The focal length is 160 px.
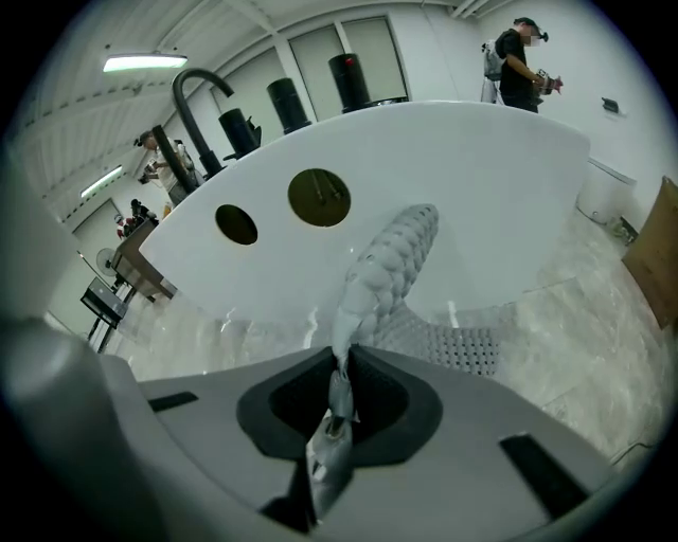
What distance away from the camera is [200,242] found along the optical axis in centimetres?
35.2

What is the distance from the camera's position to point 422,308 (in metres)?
0.45

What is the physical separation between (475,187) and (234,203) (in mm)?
431

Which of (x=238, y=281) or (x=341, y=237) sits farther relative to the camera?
(x=238, y=281)

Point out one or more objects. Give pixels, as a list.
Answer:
- nubbly bath mat (387, 265)

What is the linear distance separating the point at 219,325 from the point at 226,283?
48.5cm

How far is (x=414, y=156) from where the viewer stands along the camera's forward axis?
187 millimetres

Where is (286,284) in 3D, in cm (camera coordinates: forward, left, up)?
(44.2, 16.1, -4.4)

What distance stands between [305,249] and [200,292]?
2.072 ft

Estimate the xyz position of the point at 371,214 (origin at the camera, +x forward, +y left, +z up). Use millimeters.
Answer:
(264, -48, 94)

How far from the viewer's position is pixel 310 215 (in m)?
0.28

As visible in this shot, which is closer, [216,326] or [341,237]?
[341,237]

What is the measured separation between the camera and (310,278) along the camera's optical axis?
41.0 cm

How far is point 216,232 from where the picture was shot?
1.053 ft

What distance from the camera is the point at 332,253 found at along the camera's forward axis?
1.114ft

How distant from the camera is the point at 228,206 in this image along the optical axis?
272 millimetres

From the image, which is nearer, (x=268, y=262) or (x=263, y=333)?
(x=268, y=262)

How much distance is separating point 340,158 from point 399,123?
9.4 centimetres
